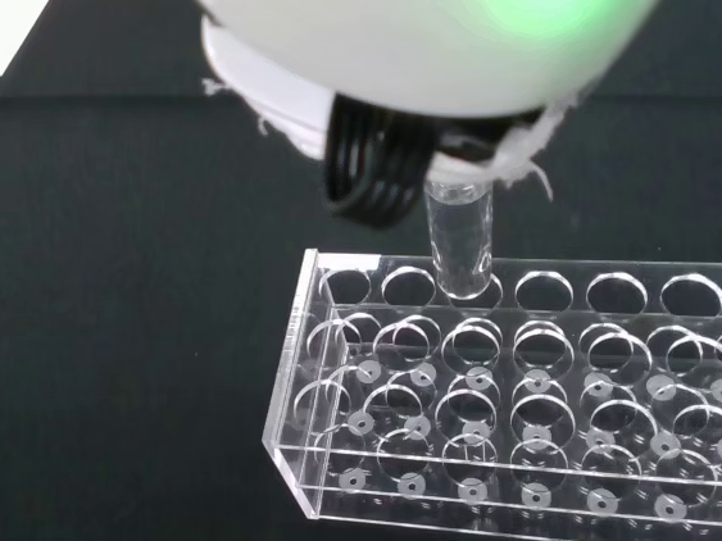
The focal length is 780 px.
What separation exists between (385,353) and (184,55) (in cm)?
26.1

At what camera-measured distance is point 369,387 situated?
33.2cm

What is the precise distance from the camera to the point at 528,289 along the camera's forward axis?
0.353 metres

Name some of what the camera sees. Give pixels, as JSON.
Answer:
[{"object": "test tube", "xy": [459, 242]}]

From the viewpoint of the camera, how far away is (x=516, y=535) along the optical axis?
0.293m

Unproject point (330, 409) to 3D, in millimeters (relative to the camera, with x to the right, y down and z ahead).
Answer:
(-12, 56, 314)

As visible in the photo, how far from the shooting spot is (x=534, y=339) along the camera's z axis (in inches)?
13.22

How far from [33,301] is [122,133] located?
11.9 centimetres

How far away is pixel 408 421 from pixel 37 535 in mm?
159

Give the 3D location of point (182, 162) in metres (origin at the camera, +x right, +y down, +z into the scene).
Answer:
(-0.100, -0.061, 0.440)

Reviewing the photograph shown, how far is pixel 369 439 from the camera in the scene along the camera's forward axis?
0.318 m

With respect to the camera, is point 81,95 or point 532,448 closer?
point 532,448

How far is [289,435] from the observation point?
262mm

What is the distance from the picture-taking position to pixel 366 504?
30.7cm

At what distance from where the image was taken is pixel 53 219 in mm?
428

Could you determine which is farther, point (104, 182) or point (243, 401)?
point (104, 182)

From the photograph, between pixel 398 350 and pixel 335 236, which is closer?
pixel 398 350

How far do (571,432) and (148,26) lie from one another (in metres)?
0.380
